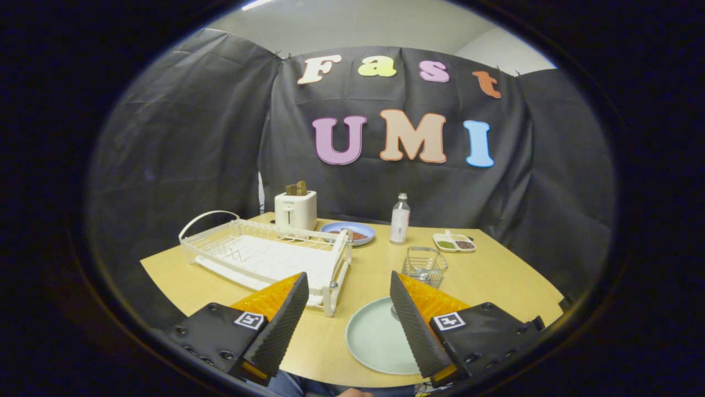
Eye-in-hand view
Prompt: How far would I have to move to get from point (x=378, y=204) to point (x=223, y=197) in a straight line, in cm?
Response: 81.3 cm.

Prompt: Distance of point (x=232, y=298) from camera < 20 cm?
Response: No.

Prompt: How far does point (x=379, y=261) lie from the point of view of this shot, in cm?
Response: 48.0 cm.

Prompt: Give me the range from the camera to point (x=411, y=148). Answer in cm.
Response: 84.0 cm.

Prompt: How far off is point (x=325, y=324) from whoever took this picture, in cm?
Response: 23.2 cm.

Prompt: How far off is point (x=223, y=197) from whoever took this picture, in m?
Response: 0.723 m.

